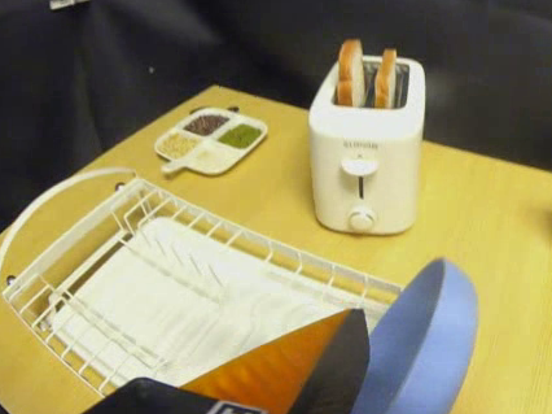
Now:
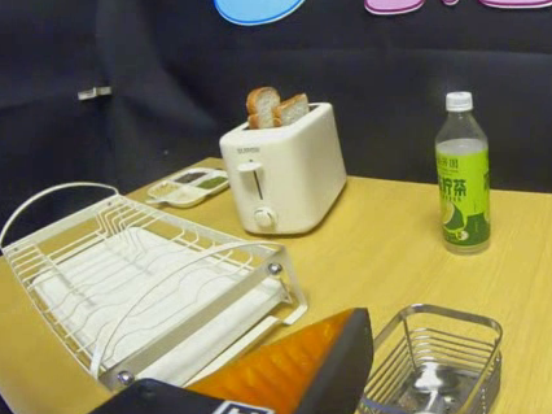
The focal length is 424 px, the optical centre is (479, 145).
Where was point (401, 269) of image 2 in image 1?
[527, 283]
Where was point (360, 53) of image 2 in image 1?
[448, 1]
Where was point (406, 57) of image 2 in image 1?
[503, 18]
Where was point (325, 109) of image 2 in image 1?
[418, 72]
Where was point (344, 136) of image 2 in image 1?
hidden
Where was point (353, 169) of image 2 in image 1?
hidden
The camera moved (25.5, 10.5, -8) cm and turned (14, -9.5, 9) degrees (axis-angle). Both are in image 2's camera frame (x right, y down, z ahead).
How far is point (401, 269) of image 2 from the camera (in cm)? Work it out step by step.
In image 1: (527, 283)
Lens distortion: too large to triangulate
Estimated depth ≈ 47.2 cm
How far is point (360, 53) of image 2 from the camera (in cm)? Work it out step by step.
In image 1: (448, 1)
Lens distortion: too large to triangulate
Estimated depth ≈ 74.6 cm
